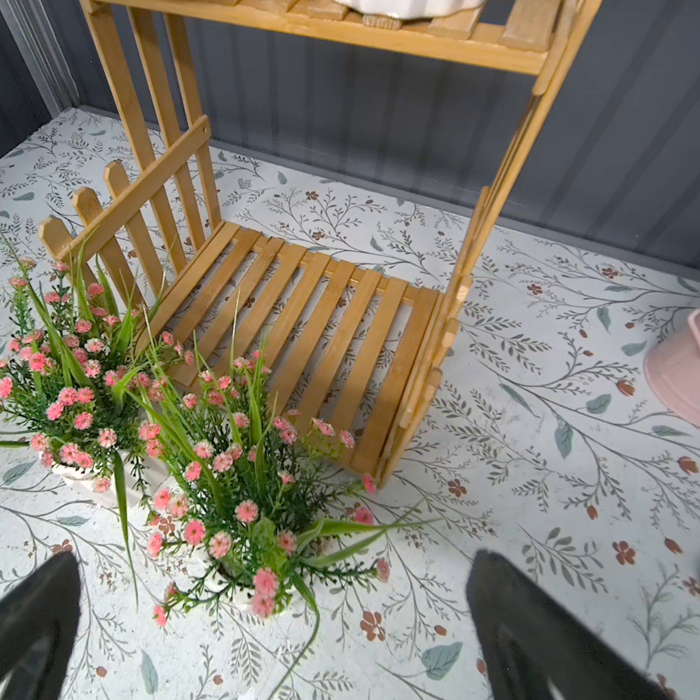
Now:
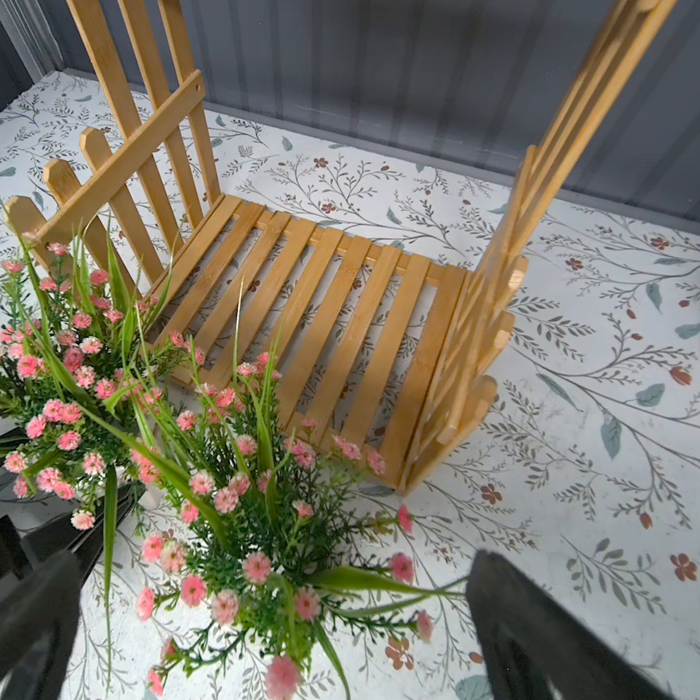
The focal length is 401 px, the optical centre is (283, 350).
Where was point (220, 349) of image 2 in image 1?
[217, 357]
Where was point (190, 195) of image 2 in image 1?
[194, 221]
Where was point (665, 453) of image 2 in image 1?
[610, 454]
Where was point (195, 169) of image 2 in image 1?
[199, 199]
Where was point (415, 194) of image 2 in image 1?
[396, 225]
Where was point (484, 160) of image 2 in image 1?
[458, 196]
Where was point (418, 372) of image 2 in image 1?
[394, 380]
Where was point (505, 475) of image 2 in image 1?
[470, 471]
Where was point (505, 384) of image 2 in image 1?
[471, 393]
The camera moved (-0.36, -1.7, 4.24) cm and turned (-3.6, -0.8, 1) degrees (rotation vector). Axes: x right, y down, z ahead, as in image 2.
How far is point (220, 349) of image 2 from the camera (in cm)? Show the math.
In image 1: (217, 357)
Lens distortion: small
With the camera's turn undone = (217, 357) rotated by (3.6, 0.8, -1) degrees = (223, 333)
Shift in y = 333 - 349 = -16 px
Pixels from centre = 333 - 350 = -17 px
Depth = (focal length · move down - pixels from centre · move ahead) / shift = (401 · (-1.7) - (-17) · 4.24) / (-16) = (-681.7 - (-72.08)) / (-16) = -609.62 / (-16) = 38.1 cm
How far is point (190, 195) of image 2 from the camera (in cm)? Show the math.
In image 1: (194, 221)
Lens distortion: small, but non-square pixels can throw off triangulation
Depth ≈ 41.5 cm
